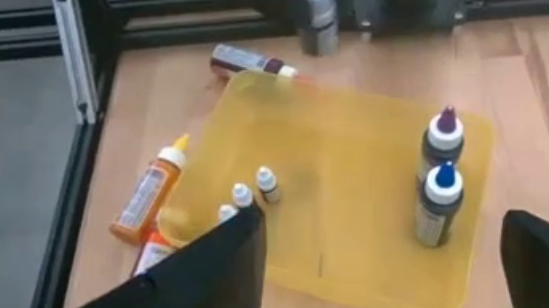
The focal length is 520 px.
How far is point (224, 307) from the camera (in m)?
0.08
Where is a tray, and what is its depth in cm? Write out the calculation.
Location: (356, 147)
Opposite edges: (304, 292), (349, 87)
Span in the image = sqrt((349 - 304)^2 + (292 - 87)^2) = 210 px
True span: about 21.0 cm
Depth = focal length * true span / span in the image = 520 * 21.0 / 210 = 52.0 cm
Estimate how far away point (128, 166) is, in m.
0.54
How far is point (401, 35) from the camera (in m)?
0.61
